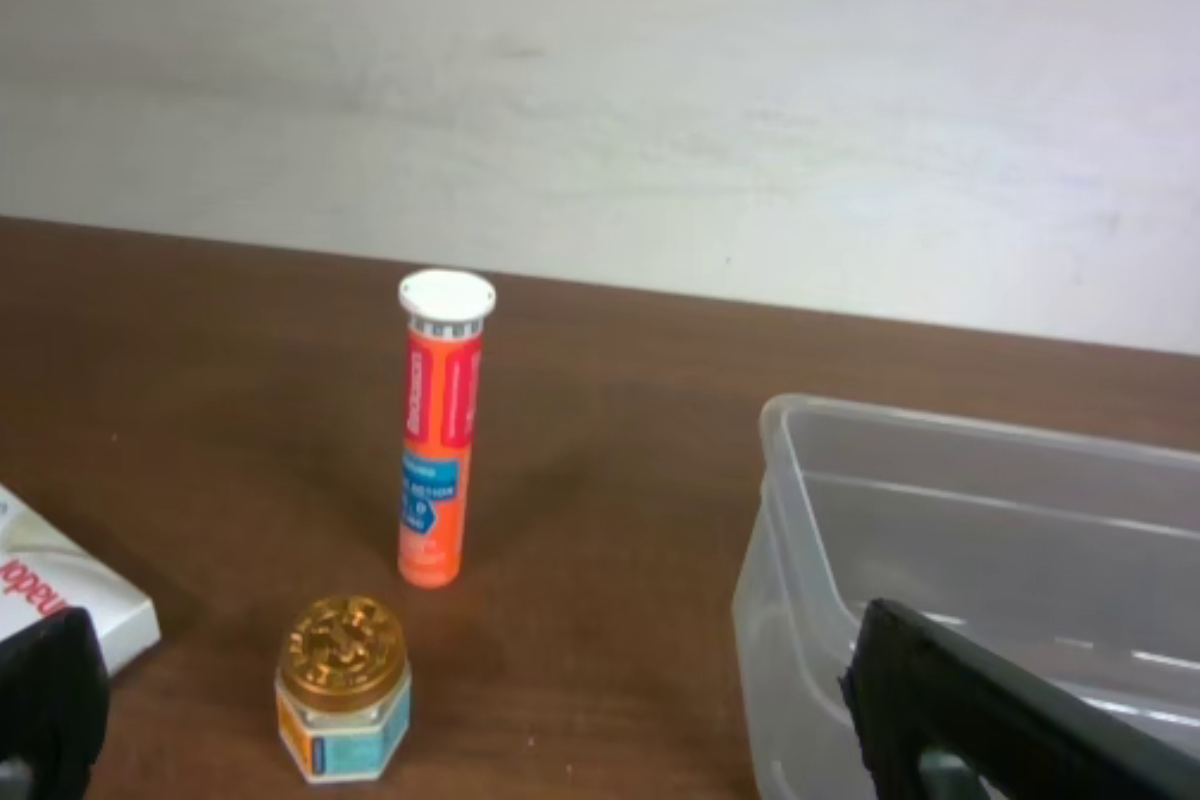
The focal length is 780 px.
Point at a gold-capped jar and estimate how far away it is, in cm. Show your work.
Position in the image: (344, 665)
Edge pixels: (277, 692), (408, 685)
Apparent size = √((408 - 277)² + (692 - 685)²) = 131 px
True size ≈ 4.1 cm
Distance = focal length · true size / apparent size = 780 · 4.1 / 131 = 24.4 cm
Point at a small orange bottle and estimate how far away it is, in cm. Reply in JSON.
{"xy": [444, 296], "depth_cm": 27.8}
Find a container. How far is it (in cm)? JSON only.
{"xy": [1058, 539], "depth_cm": 32.0}
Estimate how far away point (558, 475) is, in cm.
41.2
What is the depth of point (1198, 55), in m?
0.512
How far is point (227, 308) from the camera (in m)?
0.543
